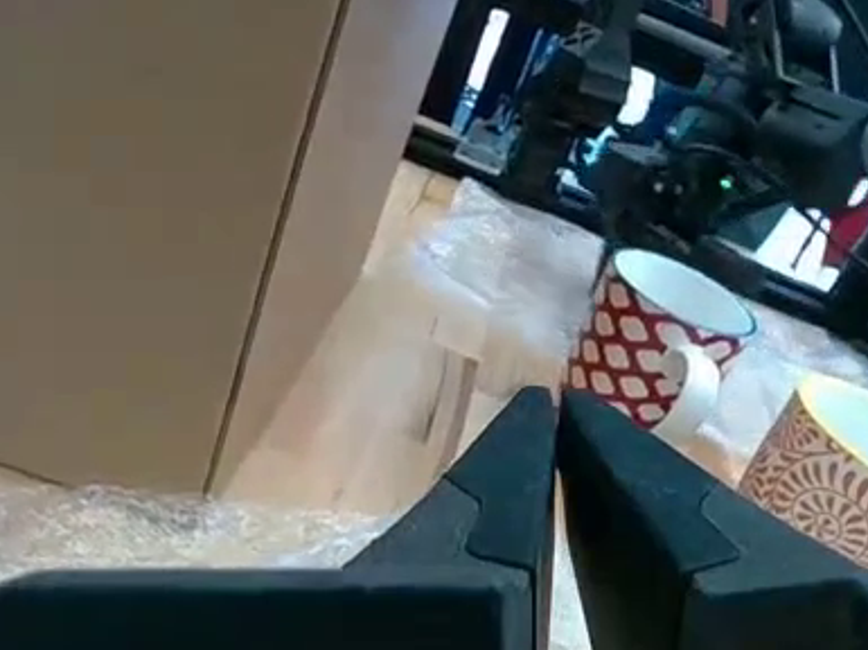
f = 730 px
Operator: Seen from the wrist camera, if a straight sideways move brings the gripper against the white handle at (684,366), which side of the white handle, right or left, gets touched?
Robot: Left.
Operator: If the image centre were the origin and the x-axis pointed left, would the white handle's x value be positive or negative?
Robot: Negative.
